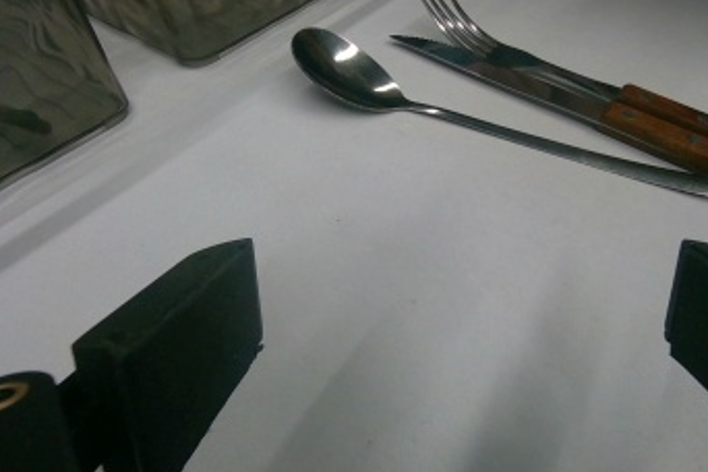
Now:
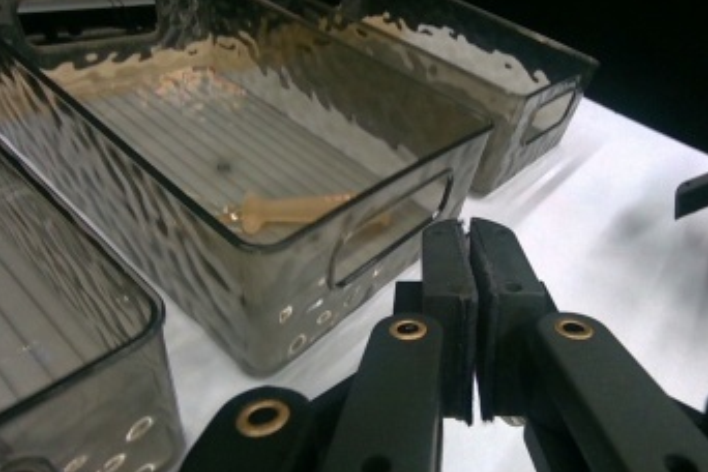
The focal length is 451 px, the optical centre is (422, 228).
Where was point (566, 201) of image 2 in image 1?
out of view
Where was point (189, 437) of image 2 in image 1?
[134, 106]
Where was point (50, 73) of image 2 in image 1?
out of view
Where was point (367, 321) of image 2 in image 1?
[296, 30]
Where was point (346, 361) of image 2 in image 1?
[277, 55]
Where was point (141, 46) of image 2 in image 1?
out of view
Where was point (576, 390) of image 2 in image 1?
on the gripper
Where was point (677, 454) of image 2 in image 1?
on the gripper
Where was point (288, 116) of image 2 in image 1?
out of view
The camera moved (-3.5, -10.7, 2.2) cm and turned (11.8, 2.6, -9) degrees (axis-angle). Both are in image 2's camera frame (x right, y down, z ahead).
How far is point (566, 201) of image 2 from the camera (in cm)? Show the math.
Match in image 1: out of view, so can't triangulate
Depth ~ 34.0 cm
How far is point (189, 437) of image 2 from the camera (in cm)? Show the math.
Match in image 1: (134, 106)
Lens distortion: small
Corrected for the turn = (134, 106) rotated by (-11.8, -2.6, 9) degrees = (133, 155)
Shift in y = 155 - 437 = -282 px
Pixels from centre = 155 - 228 = -73 px
Depth = (focal length * move down - pixels from centre * move ahead) / shift = (451 * (-10.7) - (-73) * 2.2) / (-282) = (-4825.7 - (-160.6)) / (-282) = -4665.1 / (-282) = 16.5 cm
